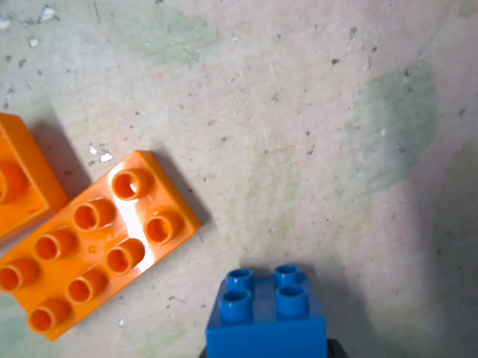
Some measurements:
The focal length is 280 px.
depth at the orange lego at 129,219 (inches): 3.7
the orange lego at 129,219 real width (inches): 1.2
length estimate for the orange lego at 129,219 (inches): 2.6
